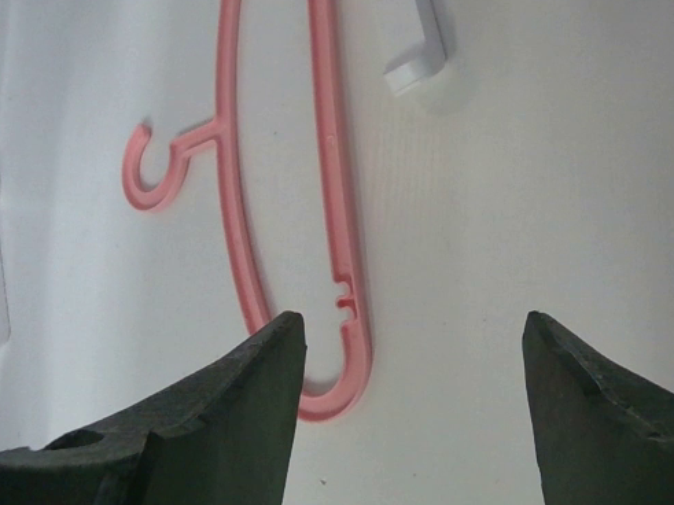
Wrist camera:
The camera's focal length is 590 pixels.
Q1. Please report the distance between the lens and pixel column 515, row 224. No need to be exact. Use a full sentence.
A1. The camera's distance to pixel column 515, row 224 comes out to 29 centimetres.

Q2. Distance to pixel column 335, row 253 exceeds distance to pixel column 637, row 465 by how much? No need to be exact. Use a full sentence.
A2. The front-to-back separation from pixel column 637, row 465 back to pixel column 335, row 253 is 28 centimetres.

Q3. Quick one: pixel column 382, row 221 or pixel column 26, row 413, which is farther out from the camera? Use a full sentence.
A3. As for pixel column 26, row 413 and pixel column 382, row 221, the farther away is pixel column 26, row 413.

Q4. How do pixel column 673, row 291 and pixel column 400, row 229 compare, which is closer to the camera? Use a full sentence.
A4. The nearer to the camera, of pixel column 673, row 291 and pixel column 400, row 229, is pixel column 673, row 291.

